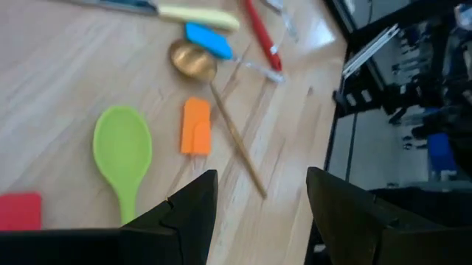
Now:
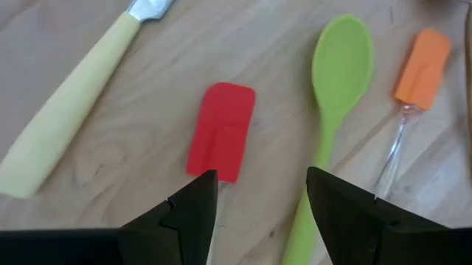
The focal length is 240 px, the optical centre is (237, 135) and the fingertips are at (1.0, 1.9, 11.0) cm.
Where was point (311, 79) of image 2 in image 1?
[97, 167]
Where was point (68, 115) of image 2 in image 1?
out of view
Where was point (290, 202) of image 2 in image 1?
out of view
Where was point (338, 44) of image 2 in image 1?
[114, 131]
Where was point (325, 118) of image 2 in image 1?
[121, 193]
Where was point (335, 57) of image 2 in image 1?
[115, 142]
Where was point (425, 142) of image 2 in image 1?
[219, 174]
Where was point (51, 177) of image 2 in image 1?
out of view
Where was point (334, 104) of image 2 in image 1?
[125, 179]
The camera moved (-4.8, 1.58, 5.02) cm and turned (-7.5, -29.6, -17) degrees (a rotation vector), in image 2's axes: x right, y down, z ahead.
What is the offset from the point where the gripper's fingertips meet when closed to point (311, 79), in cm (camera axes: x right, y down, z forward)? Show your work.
Match in image 1: (97, 167)
Lens distortion: small
With the camera's turn undone = (97, 167) rotated by (7.5, 29.6, 17) degrees = (235, 114)
Disparity in x = 235 − 311 = -76 px
Pixels from centre = 235 − 237 = -2 px
Depth = (focal length × move right − pixels from centre × move ahead) ÷ disparity = (240 × (-4.8) − (-2) × 5.02) ÷ (-76) = (-1152 − (-10.04)) ÷ (-76) = -1141.96 ÷ (-76) = 15.0 cm
Right of the camera = (x − centre x) × depth ÷ focal length = (311 − 237) × 15.0 ÷ 240 = 4.6 cm
Down from the camera = (y − centre y) × depth ÷ focal length = (79 − 135) × 15.0 ÷ 240 = -3.5 cm
From the fingertips = (right, down, depth) − fingertips = (4.6, -3.5, 15.0) − (1.0, 1.9, 11.0) = (3.6, -5.4, 4.0) cm
Would closing now pinch that exact spot? no
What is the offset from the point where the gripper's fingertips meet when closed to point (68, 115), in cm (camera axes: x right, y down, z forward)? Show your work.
Match in image 1: out of view, so can't triangulate
Estimated depth ≈ 11.8 cm
Right of the camera = (x − centre x) × depth ÷ focal length = (68 − 237) × 11.8 ÷ 240 = -8.3 cm
Down from the camera = (y − centre y) × depth ÷ focal length = (115 − 135) × 11.8 ÷ 240 = -1.0 cm
From the fingertips = (right, down, depth) − fingertips = (-8.3, -1.0, 11.8) − (1.0, 1.9, 11.0) = (-9.3, -2.9, 0.8) cm
Would closing now pinch that exact spot? no
